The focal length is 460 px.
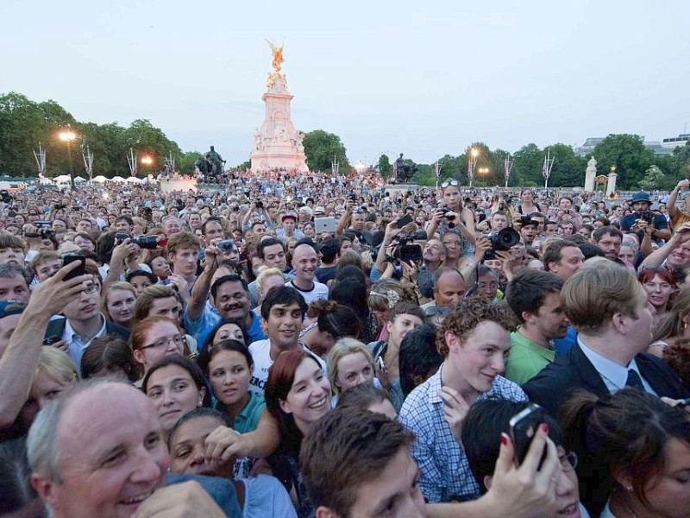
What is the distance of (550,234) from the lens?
9242mm

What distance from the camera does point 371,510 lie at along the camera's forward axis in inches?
59.6

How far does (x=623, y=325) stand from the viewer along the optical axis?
2.48 m

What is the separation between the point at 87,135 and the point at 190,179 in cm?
3413

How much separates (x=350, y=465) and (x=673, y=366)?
7.79 feet

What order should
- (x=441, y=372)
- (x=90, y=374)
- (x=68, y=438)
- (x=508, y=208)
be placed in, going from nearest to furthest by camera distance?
(x=68, y=438), (x=441, y=372), (x=90, y=374), (x=508, y=208)

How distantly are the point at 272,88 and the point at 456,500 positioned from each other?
2417 inches

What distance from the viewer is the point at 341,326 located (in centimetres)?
410

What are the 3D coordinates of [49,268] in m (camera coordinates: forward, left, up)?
(4.98, 3.21, -0.10)

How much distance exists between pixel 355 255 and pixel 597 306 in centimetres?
372

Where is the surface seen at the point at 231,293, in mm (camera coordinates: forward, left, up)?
(4562, 1128, -339)

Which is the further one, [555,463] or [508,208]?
[508,208]

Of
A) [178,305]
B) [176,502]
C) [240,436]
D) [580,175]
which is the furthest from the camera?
[580,175]

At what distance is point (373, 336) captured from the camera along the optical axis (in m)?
4.80

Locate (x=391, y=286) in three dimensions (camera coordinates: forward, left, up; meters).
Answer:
(4.79, -0.48, -0.28)

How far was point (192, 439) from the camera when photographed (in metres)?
2.21

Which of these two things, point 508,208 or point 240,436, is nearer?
point 240,436

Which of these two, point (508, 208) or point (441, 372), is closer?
point (441, 372)

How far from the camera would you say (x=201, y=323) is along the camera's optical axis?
491 cm

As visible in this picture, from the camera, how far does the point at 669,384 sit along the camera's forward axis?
2623 mm

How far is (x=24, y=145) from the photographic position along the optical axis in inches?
2440

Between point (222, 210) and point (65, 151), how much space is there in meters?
62.9

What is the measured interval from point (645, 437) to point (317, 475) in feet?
4.25
